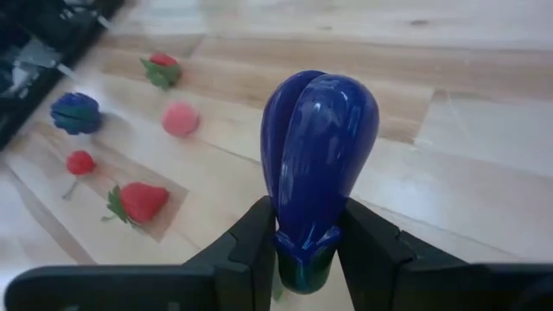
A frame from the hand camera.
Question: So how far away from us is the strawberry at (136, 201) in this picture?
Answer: approximately 21.9 cm

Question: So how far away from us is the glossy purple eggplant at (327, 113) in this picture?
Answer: approximately 8.1 cm

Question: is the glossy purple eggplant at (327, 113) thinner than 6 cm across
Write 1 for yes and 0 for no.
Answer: 1

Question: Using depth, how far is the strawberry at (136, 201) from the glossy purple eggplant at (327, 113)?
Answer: approximately 19.2 cm

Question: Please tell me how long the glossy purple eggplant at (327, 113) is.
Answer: approximately 5.7 cm

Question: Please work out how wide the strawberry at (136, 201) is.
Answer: approximately 4.2 cm

